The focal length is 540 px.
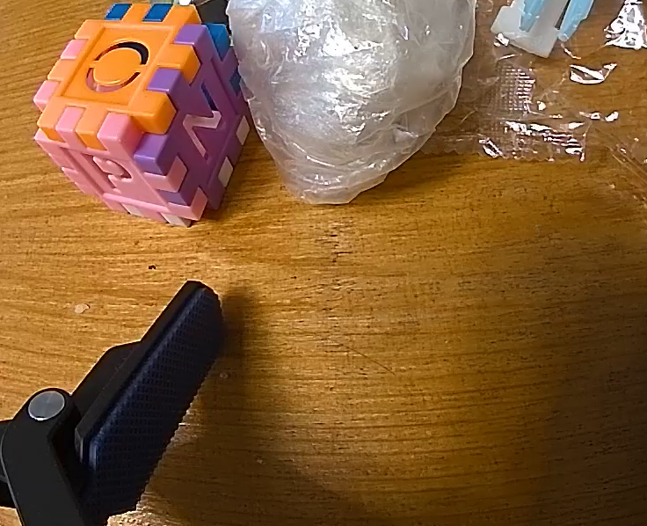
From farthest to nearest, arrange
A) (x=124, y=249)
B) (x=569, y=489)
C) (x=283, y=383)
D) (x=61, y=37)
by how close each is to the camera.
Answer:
(x=61, y=37), (x=124, y=249), (x=283, y=383), (x=569, y=489)

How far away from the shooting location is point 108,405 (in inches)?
3.14

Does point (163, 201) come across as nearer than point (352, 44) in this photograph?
No

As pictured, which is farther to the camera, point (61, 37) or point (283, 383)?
point (61, 37)

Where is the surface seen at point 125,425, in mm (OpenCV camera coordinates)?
(-33, 27, 81)

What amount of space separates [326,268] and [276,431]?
37 millimetres

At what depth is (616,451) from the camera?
90 millimetres

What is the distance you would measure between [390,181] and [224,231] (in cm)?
4.1

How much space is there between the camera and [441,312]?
0.359 ft

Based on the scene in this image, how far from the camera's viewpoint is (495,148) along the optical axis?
12.1 cm

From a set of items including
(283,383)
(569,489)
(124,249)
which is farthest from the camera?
(124,249)

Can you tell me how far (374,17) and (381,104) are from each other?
0.055 feet

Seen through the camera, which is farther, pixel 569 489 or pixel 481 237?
pixel 481 237

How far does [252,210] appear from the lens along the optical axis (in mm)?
128

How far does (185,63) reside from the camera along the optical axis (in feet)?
0.333

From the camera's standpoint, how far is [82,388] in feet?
0.280

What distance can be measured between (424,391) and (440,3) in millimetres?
77

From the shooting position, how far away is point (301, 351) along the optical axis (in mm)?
112

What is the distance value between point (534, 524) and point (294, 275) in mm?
71

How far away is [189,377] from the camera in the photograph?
0.102 m

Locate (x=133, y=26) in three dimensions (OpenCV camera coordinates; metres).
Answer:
(-0.046, -0.050, 0.110)

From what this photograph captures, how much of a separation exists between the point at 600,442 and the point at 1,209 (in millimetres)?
166

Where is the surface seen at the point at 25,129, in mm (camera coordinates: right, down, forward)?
(-101, -37, 156)
